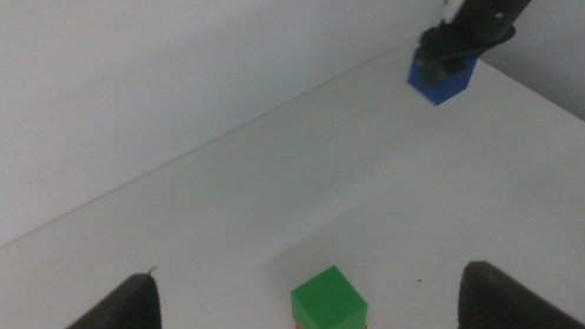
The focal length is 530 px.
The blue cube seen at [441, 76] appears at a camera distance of 53.1 centimeters.
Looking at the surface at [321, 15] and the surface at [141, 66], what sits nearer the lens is the surface at [141, 66].
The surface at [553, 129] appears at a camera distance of 75.7 centimeters.
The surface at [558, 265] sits 60.8 centimeters from the camera.
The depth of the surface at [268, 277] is 62.2 centimeters.
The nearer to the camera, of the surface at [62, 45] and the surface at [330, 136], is the surface at [62, 45].
